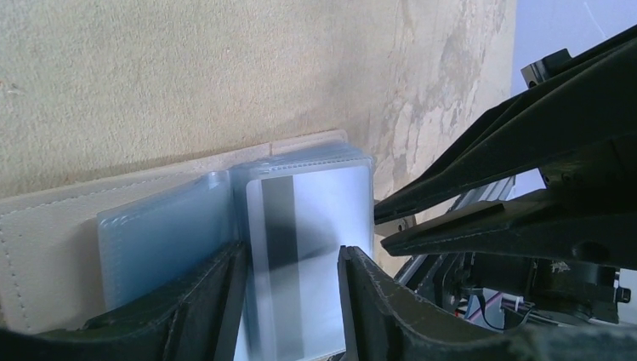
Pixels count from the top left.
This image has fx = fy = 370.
The depth of point (250,100) is fifteen centimetres.
The depth of point (389,260) is twenty-nine centimetres.
The depth of point (228,148) is fifteen centimetres.
The depth of point (236,277) is thirteen centimetres.
